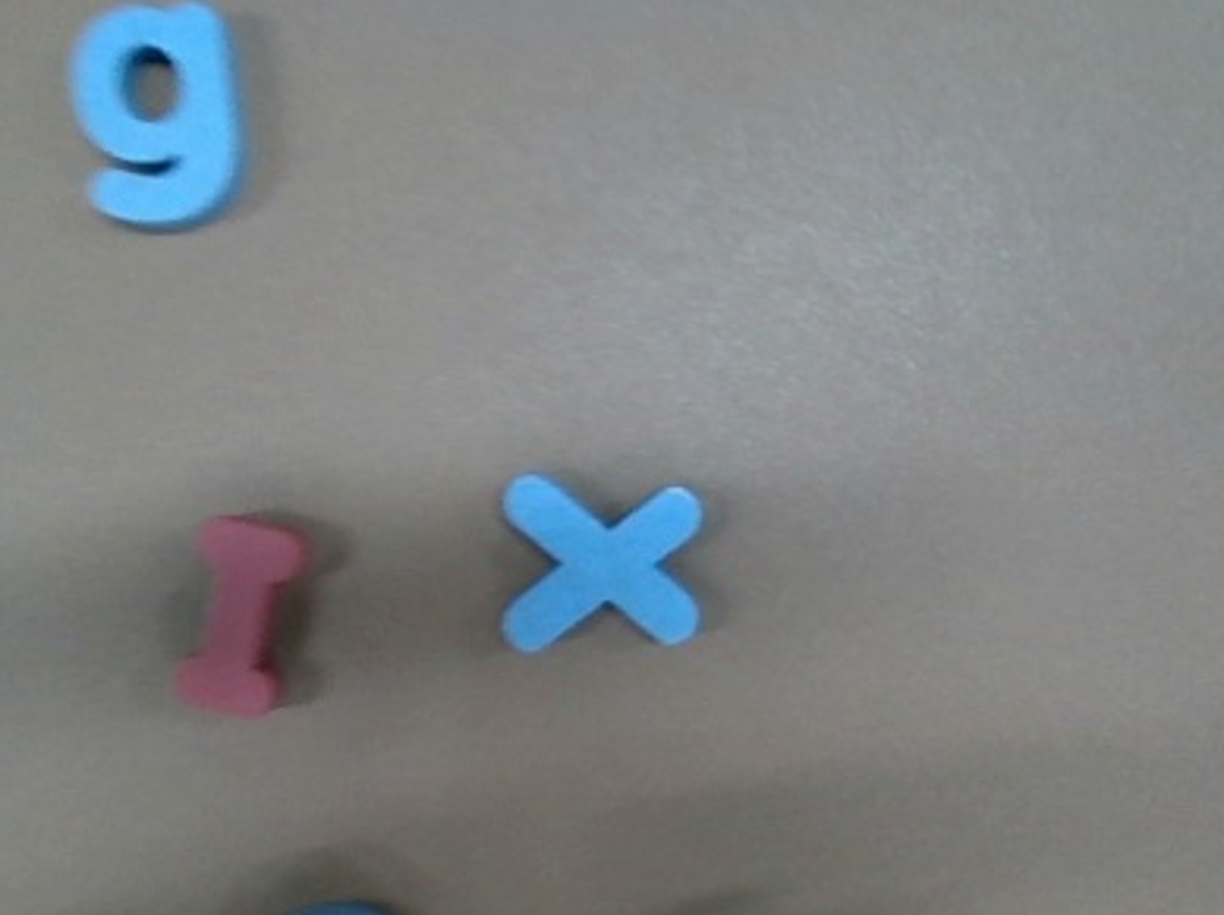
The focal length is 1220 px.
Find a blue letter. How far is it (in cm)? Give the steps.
Location: (184, 158)
Edges: (145, 8), (168, 227)
Size in the image = sqrt((168 - 145)^2 + (227 - 8)^2) = 220 px
True size ≈ 3.3 cm
Depth = focal length * true size / size in the image = 1220 * 3.3 / 220 = 18.3 cm
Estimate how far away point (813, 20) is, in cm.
19.6
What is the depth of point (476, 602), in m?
0.20
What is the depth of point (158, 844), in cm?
20.7
